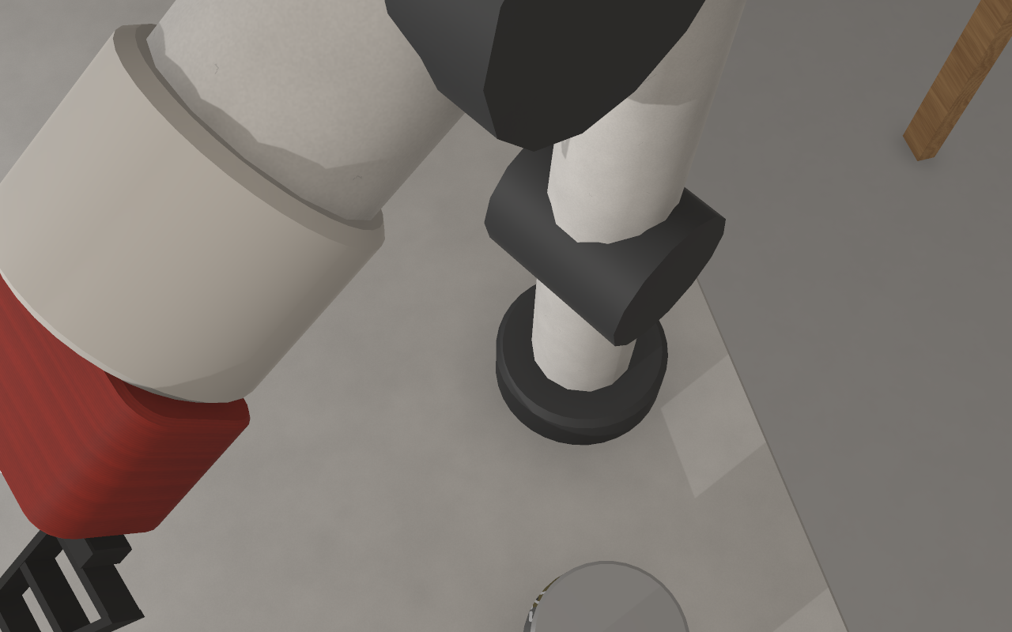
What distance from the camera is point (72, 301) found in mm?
198

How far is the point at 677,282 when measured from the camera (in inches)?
19.14

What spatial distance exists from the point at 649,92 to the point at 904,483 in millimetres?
1383

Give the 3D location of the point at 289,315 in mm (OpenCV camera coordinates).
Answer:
(-46, 0, 216)

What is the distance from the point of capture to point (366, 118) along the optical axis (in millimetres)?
197

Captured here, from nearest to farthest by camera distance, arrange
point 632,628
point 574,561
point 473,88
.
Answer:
point 473,88, point 632,628, point 574,561

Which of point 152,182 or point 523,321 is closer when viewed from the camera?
point 152,182

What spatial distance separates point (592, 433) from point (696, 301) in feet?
0.417

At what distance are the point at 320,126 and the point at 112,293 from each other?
52 millimetres

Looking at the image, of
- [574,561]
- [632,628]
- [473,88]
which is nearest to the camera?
[473,88]

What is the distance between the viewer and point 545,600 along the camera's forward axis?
46.0 centimetres

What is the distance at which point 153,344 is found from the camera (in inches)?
8.00

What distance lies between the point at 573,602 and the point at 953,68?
1533 millimetres

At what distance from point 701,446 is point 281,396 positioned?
0.850ft

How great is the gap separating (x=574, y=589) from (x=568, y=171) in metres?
0.190

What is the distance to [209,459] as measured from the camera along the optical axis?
23.1 cm

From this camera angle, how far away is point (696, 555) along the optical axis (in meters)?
0.579

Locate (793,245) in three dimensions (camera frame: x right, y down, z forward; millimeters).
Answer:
(507, -125, 1779)

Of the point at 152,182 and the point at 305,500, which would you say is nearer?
the point at 152,182

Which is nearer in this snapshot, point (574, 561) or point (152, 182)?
point (152, 182)

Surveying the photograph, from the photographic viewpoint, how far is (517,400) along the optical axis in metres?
0.591

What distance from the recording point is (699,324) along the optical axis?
0.649 metres

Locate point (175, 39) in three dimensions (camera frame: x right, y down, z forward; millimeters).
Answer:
(-65, -54, 197)
